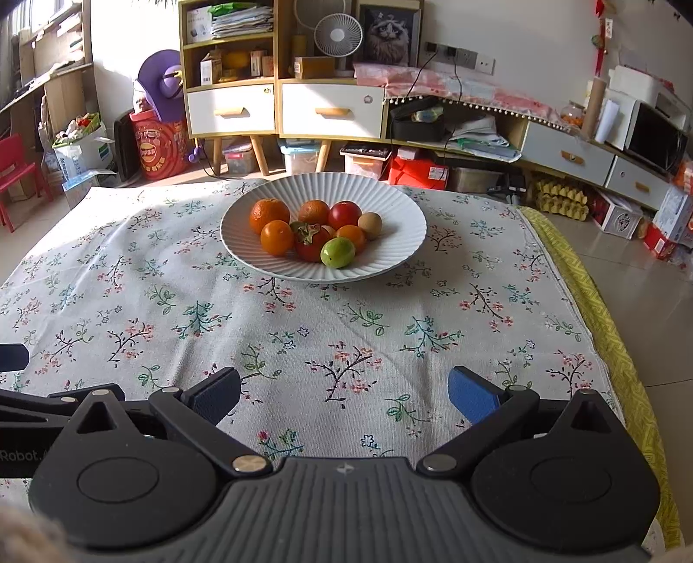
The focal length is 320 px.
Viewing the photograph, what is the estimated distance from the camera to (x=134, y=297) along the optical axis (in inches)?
11.09

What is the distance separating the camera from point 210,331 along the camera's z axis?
10.26 inches

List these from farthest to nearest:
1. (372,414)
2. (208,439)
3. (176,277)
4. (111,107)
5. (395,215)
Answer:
(111,107)
(395,215)
(176,277)
(372,414)
(208,439)

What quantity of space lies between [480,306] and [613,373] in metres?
0.167

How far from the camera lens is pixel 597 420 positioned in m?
0.063

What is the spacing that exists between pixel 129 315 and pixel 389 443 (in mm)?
264

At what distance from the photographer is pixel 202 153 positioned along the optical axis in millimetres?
1211

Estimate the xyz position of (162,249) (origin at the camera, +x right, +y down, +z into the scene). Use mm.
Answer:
(-219, -54, 344)

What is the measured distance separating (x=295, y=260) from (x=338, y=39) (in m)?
1.092

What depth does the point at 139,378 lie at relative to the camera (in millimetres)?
220

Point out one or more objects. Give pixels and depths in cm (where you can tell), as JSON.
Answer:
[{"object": "white ribbed plate", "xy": [403, 211], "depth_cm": 34.7}, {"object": "red chair", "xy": [17, 169]}, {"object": "white-drawered cabinet", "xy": [281, 108], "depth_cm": 101.2}, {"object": "red persimmon", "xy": [312, 243], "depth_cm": 28.8}, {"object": "green fruit", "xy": [337, 252], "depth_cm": 27.9}]

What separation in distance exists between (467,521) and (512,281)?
0.323 metres

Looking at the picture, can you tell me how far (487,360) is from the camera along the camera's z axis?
23.9 cm

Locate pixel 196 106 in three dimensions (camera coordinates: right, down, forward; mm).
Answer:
(-571, -729, 1001)

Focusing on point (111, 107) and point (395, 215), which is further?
point (111, 107)

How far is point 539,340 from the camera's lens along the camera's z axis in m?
0.254

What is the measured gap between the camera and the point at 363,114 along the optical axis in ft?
3.320

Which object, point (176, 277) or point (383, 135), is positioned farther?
point (383, 135)
